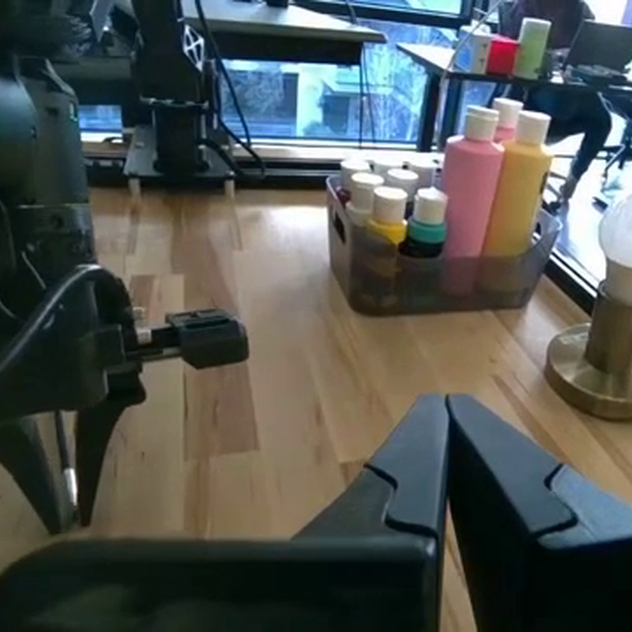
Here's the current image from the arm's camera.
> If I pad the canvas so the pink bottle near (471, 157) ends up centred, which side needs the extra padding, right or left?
right
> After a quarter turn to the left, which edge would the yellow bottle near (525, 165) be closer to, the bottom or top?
top
